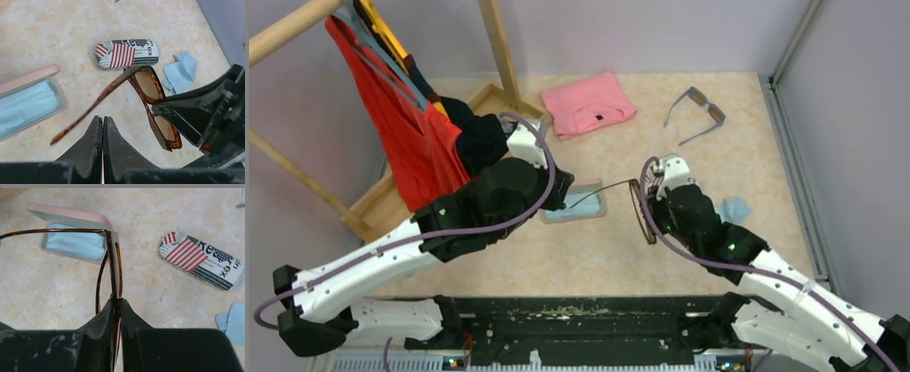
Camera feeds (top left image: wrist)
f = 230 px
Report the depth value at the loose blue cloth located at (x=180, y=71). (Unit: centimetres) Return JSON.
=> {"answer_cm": 59.3}
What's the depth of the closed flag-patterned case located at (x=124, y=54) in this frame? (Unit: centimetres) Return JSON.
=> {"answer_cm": 50.2}
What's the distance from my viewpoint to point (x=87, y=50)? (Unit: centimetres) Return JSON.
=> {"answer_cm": 50.9}
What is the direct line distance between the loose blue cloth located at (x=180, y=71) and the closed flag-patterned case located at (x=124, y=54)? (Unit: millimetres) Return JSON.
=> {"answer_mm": 168}
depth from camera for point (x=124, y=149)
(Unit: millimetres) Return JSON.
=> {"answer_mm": 93}
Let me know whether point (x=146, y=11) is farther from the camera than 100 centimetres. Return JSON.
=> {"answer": false}
